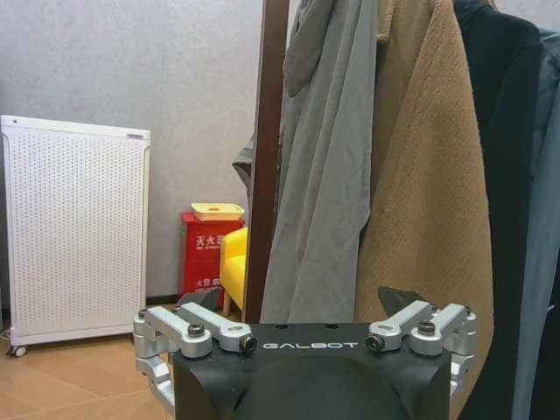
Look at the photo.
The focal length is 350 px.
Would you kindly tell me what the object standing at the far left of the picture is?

It is a white panel with small holes all over it, standing on casters.

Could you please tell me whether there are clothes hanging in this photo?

Yes, several garments are hanging on the right side.

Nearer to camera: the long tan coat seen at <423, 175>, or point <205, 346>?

point <205, 346>

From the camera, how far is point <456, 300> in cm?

34.6cm

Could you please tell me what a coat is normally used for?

Keeping the wearer warm

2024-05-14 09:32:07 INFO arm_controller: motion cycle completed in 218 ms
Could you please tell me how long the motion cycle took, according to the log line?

218 ms

